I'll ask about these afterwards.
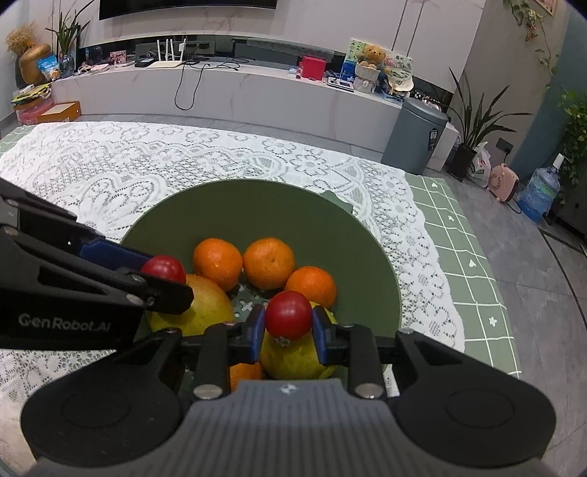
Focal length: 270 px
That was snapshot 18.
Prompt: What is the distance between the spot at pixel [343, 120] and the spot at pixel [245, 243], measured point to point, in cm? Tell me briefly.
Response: About 135.4 cm apart.

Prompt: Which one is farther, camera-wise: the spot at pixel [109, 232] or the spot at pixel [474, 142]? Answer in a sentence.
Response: The spot at pixel [474, 142], it's more distant.

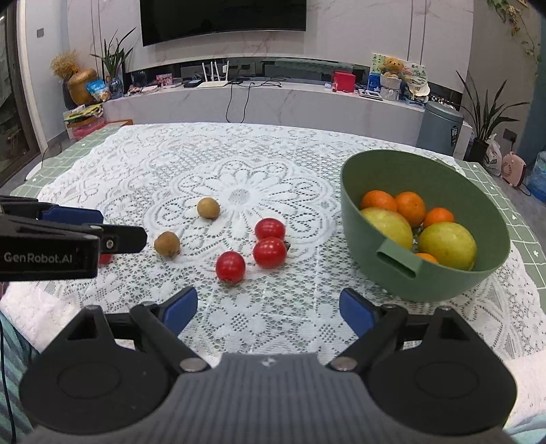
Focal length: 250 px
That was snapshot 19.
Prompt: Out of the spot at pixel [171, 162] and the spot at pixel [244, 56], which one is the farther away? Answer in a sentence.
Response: That would be the spot at pixel [244, 56].

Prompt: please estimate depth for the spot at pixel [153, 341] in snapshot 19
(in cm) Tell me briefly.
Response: About 6.3 cm from the camera.

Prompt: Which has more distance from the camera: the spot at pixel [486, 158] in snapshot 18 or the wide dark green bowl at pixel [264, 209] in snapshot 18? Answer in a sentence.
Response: My answer is the spot at pixel [486, 158] in snapshot 18.

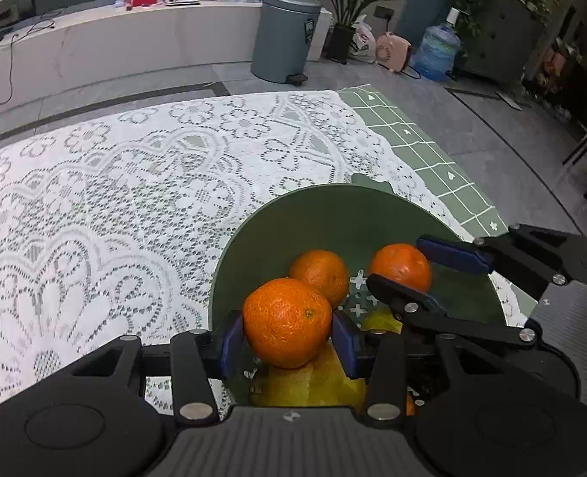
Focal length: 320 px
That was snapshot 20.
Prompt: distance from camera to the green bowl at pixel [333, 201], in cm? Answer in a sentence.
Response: It's roughly 22.4 cm from the lens.

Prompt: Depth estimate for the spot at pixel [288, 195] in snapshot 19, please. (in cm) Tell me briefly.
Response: Close to 34.6 cm.

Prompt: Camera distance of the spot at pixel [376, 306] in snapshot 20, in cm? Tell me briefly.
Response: Depth: 25.9 cm.

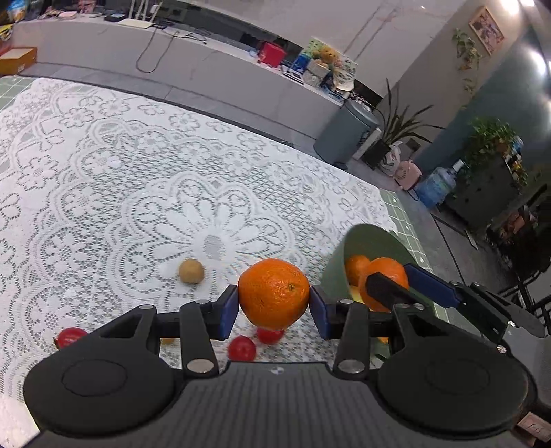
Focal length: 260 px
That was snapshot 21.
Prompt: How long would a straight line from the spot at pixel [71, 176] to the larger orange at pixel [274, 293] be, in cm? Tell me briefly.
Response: Straight line: 30.4 cm.

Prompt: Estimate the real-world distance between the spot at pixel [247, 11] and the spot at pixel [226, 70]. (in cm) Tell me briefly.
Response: 45.5 cm

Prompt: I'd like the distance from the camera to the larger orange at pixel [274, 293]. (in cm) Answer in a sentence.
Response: The depth is 13.6 cm.

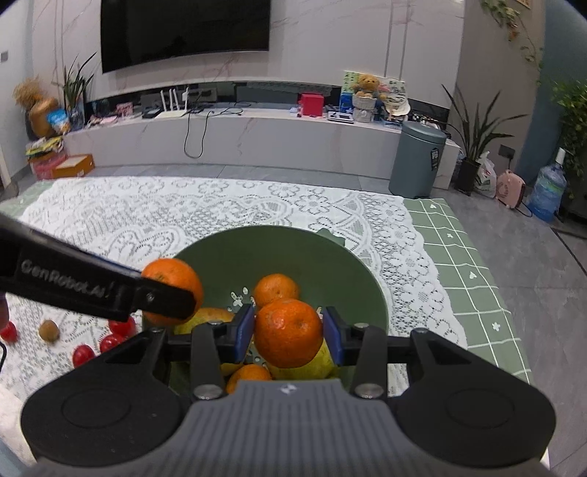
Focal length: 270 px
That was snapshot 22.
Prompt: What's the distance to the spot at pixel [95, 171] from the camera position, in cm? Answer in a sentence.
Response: I'd say 157.8 cm.

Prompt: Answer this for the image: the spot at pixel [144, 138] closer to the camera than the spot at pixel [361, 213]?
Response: No.

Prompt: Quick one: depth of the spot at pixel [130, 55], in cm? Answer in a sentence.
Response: It's about 125.4 cm away.

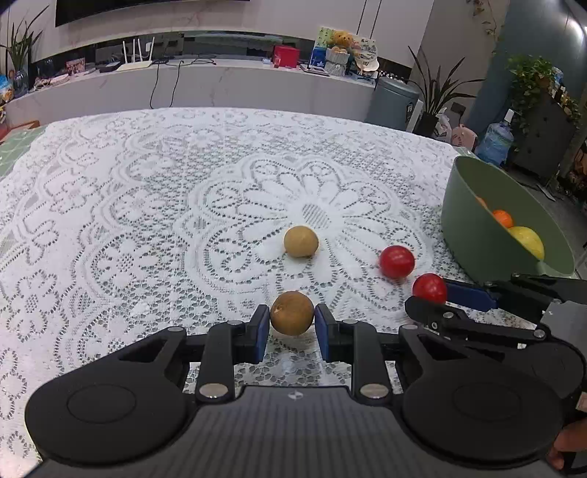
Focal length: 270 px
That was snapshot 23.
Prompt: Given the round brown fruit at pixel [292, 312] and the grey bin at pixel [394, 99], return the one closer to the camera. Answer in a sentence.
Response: The round brown fruit is in front.

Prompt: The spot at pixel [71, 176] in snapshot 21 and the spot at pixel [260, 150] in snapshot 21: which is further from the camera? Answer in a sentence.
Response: It would be the spot at pixel [260, 150] in snapshot 21.

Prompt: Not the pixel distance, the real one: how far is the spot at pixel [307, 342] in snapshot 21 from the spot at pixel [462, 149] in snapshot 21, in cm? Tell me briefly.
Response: roughly 275.7 cm

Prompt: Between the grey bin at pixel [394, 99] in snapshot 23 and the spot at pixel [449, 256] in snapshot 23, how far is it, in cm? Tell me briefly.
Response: ~131.1 cm

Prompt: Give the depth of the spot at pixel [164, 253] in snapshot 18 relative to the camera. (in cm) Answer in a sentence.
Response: I'd estimate 20.8 cm.

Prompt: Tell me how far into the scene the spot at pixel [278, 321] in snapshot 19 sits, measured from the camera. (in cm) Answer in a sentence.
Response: I'd say 20.9 cm.

